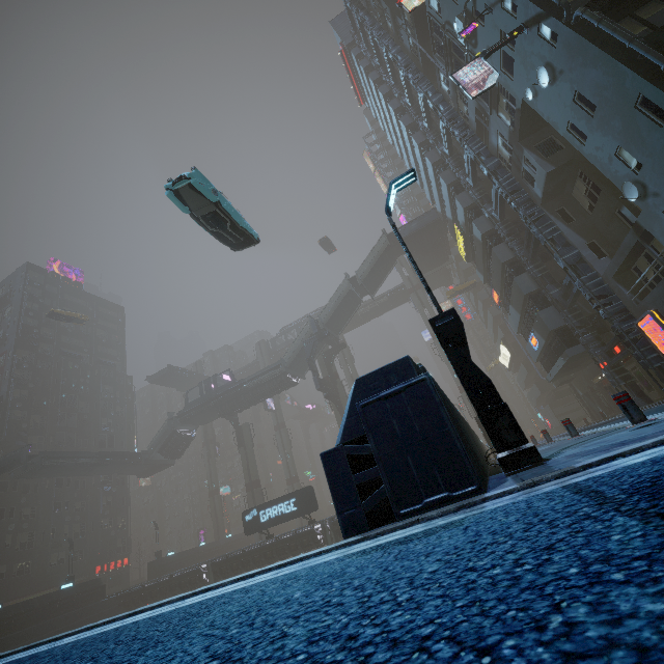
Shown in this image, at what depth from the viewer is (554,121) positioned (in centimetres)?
1641

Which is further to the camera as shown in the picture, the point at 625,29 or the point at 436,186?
the point at 436,186

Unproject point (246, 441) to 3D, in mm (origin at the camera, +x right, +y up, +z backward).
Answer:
(-12246, -15660, -47500)

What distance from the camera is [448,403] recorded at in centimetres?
603

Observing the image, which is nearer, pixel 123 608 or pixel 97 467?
pixel 123 608

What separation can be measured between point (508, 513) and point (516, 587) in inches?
57.1

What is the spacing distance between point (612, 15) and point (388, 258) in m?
31.3

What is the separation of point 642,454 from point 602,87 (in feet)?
54.4

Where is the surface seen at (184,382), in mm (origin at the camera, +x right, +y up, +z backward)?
(-27693, -9425, -62188)

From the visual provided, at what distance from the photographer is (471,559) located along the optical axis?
1489 millimetres

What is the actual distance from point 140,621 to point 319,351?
138 feet

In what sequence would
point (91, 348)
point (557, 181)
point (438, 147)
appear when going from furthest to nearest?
1. point (91, 348)
2. point (438, 147)
3. point (557, 181)

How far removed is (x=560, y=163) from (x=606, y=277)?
7.01 m

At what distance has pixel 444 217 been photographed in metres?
36.9

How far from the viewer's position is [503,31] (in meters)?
16.9

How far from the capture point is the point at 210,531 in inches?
3083

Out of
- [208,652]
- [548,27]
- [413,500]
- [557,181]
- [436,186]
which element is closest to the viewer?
[208,652]

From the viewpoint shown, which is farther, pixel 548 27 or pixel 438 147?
pixel 438 147

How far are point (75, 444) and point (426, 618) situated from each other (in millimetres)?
62767

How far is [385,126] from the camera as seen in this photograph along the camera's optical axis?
140ft

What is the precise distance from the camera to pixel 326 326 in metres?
42.1

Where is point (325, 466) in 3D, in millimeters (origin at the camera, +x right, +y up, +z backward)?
(-101, -2006, -4957)

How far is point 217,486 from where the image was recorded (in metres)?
59.5
